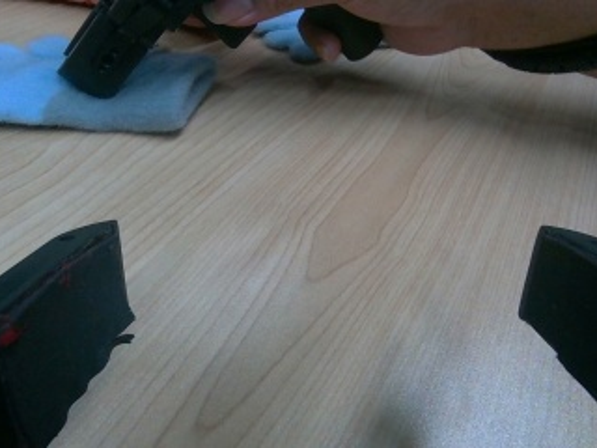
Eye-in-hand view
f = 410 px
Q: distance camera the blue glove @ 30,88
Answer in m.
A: 0.185 metres
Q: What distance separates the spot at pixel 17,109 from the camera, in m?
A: 0.178 metres
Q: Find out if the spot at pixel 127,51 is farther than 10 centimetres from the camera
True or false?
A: true
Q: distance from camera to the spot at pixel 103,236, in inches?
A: 2.9 inches
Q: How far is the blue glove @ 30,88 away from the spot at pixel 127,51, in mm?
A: 52 millimetres
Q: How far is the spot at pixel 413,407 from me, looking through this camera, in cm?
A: 11.8 centimetres
